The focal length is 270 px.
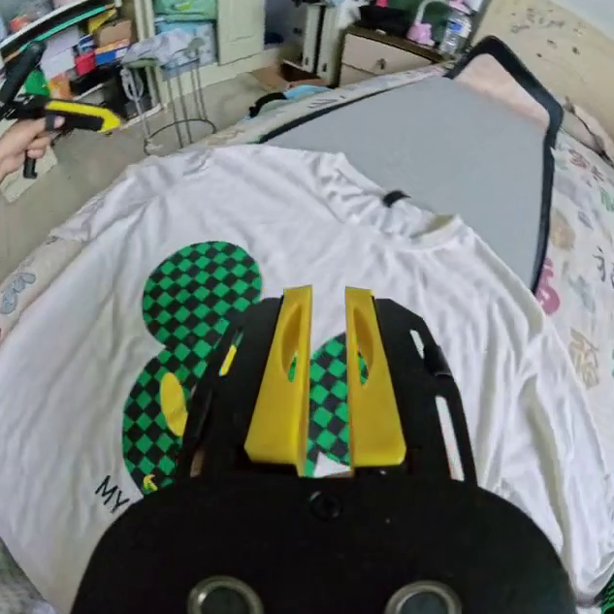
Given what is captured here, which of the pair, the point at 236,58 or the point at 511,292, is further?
the point at 236,58

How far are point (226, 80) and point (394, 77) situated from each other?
5.212 feet

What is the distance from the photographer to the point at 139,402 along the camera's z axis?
0.207 m

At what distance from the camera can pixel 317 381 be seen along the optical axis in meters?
0.225

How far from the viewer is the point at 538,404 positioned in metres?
0.225

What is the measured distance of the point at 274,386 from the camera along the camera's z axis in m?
0.076

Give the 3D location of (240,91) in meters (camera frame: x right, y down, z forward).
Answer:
(-0.485, -1.441, 1.471)

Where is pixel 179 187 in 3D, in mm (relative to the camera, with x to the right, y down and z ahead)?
(-175, -158, 327)

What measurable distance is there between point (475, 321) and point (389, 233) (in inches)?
5.54

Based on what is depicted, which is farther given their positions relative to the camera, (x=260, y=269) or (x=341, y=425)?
(x=260, y=269)

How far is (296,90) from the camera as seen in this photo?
883 millimetres

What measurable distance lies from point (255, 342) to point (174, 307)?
197mm

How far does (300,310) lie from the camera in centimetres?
10.6

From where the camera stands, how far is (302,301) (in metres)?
0.108

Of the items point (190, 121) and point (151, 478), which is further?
point (190, 121)

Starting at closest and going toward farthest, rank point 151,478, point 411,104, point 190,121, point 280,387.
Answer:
point 280,387
point 151,478
point 411,104
point 190,121

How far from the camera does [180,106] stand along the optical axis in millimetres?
1395

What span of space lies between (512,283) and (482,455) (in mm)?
204

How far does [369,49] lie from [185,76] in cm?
124.5

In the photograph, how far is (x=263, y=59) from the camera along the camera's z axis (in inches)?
62.03

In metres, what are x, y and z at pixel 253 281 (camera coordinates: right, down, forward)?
(-0.053, -0.025, 0.267)

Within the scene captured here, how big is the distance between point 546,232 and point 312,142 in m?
0.437

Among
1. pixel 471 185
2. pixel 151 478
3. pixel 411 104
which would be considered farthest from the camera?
pixel 411 104
